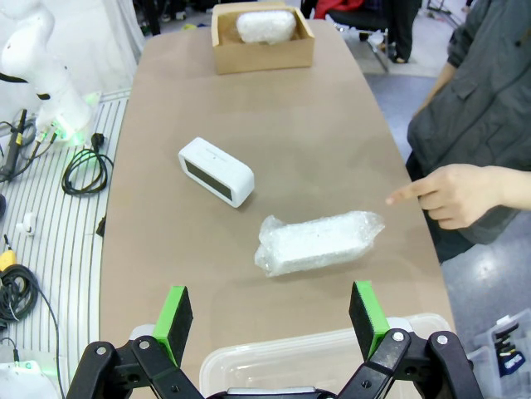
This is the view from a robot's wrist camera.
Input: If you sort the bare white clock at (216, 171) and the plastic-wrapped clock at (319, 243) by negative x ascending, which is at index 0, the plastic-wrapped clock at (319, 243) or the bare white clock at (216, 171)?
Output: The plastic-wrapped clock.
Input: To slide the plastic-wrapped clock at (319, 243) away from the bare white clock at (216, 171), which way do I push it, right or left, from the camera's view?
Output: Right.
